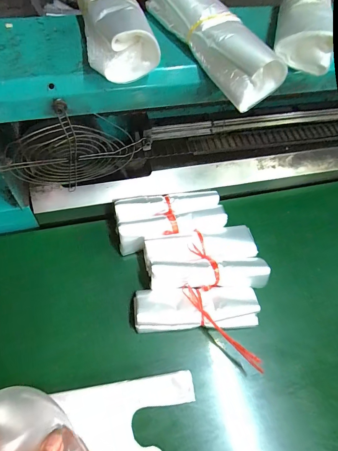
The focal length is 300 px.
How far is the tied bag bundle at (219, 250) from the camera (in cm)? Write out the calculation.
Edge pixels: (146, 269), (269, 267)
True size ≈ 22.5 cm
Size in pixels = sqrt((269 - 146)^2 + (269 - 267)^2) = 123 px
Depth = focal length * true size / size in pixels = 300 * 22.5 / 123 = 54.9 cm
